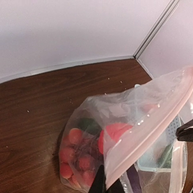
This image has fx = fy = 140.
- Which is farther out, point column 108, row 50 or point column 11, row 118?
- point column 108, row 50
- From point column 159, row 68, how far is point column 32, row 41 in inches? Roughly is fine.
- approx. 25 inches
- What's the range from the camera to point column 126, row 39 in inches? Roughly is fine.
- approx. 24 inches
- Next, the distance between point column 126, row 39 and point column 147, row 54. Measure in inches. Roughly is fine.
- approx. 7 inches
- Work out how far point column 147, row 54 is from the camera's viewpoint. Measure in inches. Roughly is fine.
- approx. 28 inches
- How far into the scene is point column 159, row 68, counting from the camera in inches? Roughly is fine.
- approx. 26 inches
